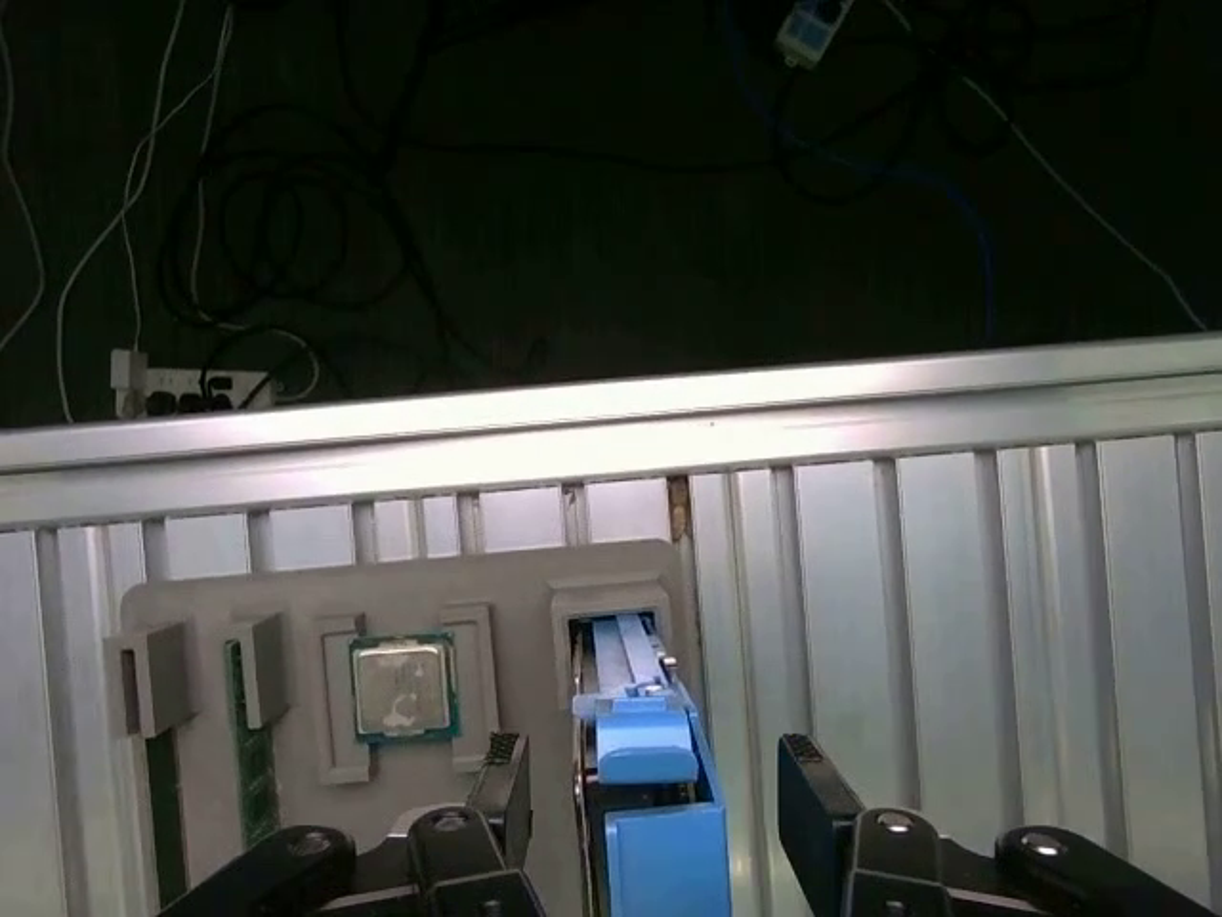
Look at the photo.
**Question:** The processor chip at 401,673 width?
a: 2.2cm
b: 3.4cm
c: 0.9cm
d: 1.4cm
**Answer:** b: 3.4cm

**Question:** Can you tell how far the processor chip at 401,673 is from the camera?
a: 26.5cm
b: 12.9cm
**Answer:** a: 26.5cm

